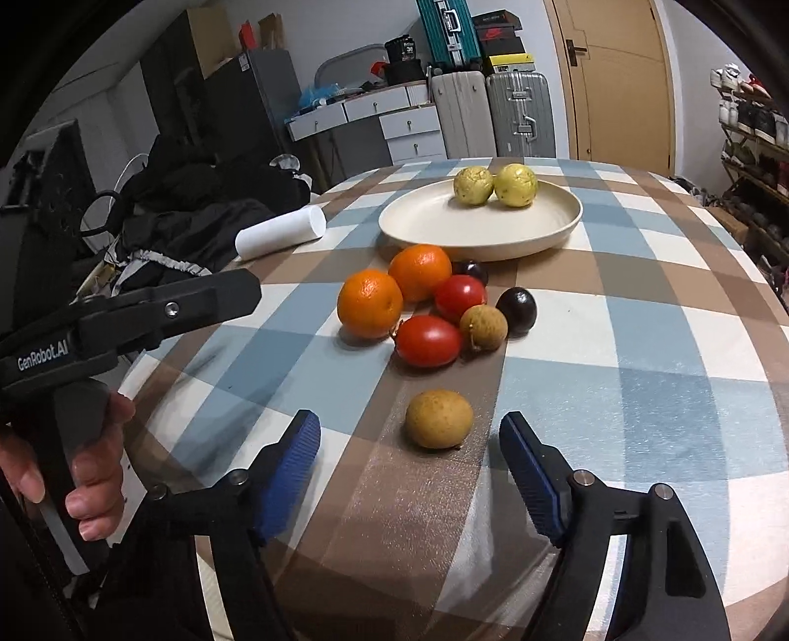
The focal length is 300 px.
Between the paper towel roll and the small brown round fruit at 439,417, which one is actually smaller?
the small brown round fruit

For a robot that picked up the paper towel roll, which way would it carry it to reach the plate at 488,232, left or right in the frame?
right

is the smoother fruit at 371,299 too wide for a gripper opening of 20 millimeters? (Y/N)
Y

